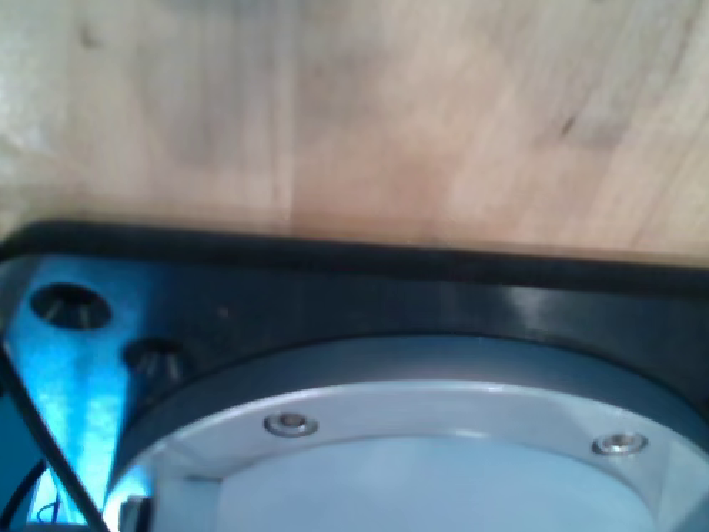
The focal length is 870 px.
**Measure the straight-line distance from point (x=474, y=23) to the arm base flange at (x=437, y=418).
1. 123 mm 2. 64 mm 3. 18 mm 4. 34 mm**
2.

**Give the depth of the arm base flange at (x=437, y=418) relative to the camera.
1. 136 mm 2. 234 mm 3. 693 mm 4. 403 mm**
1.

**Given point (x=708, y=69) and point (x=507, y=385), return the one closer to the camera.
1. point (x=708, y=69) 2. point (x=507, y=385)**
1.

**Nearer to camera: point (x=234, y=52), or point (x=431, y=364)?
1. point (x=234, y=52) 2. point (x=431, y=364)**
1.

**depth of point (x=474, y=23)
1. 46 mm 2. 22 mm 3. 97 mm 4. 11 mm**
3.

